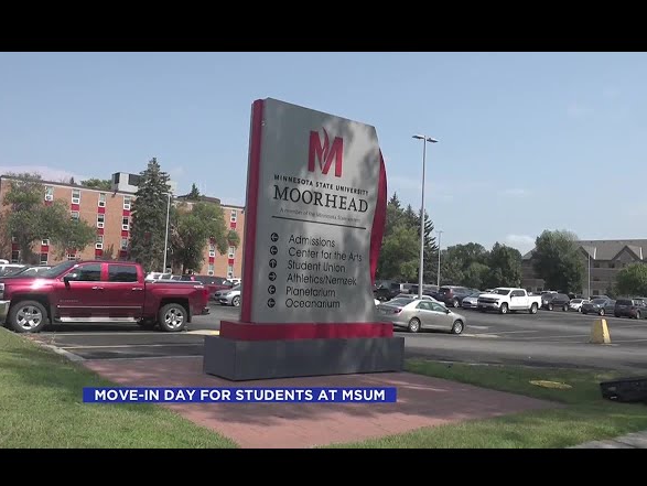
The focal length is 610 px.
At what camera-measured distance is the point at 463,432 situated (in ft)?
21.3

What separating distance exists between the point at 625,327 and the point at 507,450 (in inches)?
1338

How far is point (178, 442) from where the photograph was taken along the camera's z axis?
5494 millimetres

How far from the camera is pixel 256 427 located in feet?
21.3

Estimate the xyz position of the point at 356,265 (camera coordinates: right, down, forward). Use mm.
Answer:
(585, 390, 10806)

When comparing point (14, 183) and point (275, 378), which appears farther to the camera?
point (14, 183)

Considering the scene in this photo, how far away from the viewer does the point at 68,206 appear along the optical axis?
6746 centimetres

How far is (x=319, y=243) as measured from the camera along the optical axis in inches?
402

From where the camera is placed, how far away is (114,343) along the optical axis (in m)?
13.4

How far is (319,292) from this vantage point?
1021 cm

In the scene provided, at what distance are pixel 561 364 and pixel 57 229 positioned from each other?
184ft

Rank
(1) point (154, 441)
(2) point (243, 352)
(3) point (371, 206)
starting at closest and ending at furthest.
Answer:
(1) point (154, 441) → (2) point (243, 352) → (3) point (371, 206)

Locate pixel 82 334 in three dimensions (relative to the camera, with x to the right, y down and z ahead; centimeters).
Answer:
(-598, 227, 1498)

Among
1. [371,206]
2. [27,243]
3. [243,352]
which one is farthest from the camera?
[27,243]

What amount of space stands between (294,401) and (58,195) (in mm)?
68181

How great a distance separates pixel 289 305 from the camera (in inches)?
385

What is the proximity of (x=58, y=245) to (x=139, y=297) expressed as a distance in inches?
1998

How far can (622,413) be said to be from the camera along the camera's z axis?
318 inches

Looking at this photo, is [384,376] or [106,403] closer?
[106,403]

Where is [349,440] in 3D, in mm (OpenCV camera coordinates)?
(266, 1983, 6112)

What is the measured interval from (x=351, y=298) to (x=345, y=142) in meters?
2.71

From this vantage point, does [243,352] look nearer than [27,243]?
Yes

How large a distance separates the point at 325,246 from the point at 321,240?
14 centimetres
